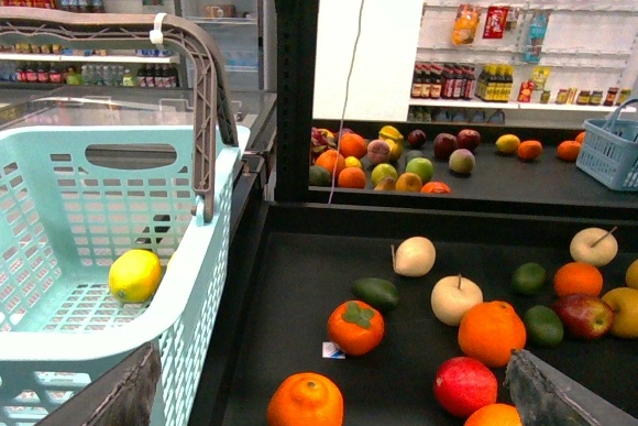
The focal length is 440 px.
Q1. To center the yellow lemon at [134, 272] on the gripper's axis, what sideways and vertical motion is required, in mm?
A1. left 189 mm and down 182 mm

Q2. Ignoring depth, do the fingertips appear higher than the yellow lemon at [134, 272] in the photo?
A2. no

